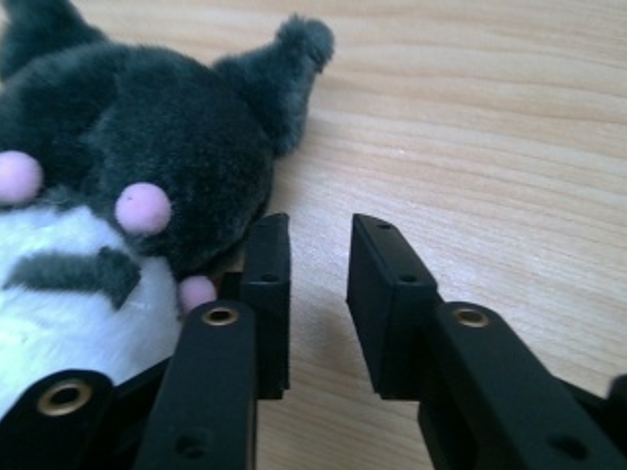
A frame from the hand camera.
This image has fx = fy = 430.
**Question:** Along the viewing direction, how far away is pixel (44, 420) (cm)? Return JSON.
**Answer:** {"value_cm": 4.7}

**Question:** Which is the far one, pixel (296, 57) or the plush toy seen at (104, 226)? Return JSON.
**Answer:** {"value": "pixel (296, 57)"}

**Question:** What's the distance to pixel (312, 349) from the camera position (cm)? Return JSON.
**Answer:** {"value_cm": 11.6}

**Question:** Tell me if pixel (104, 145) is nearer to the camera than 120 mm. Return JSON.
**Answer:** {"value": true}

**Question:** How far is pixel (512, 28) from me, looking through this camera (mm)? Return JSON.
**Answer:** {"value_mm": 176}

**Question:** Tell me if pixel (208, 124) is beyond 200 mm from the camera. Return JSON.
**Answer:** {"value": false}

